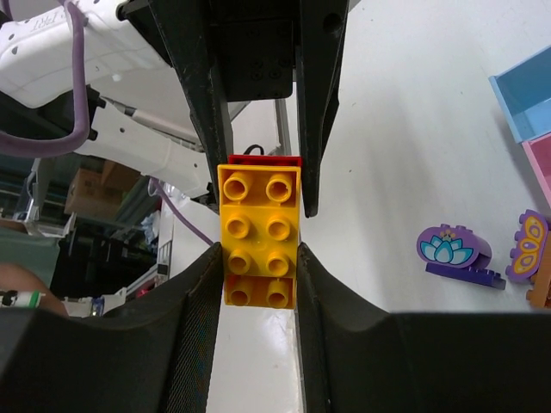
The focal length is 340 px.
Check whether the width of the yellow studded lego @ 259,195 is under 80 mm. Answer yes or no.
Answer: Yes
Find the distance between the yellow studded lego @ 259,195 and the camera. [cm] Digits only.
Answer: 13
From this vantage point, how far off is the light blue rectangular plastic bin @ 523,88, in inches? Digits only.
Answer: 12
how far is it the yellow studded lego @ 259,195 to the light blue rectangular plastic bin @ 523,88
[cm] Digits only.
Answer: 32
